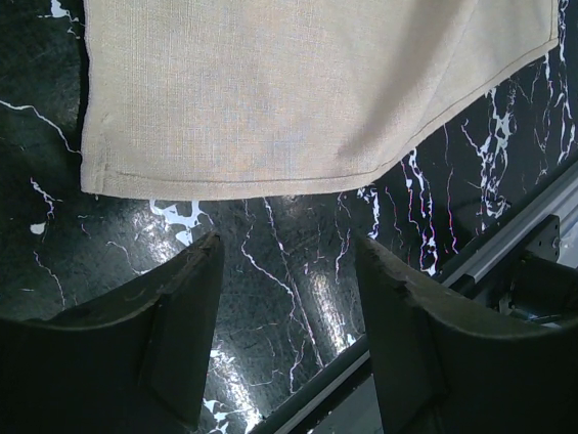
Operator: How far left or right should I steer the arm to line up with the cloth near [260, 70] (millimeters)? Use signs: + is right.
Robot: -20
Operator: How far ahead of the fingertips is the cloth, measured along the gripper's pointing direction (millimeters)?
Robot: 121
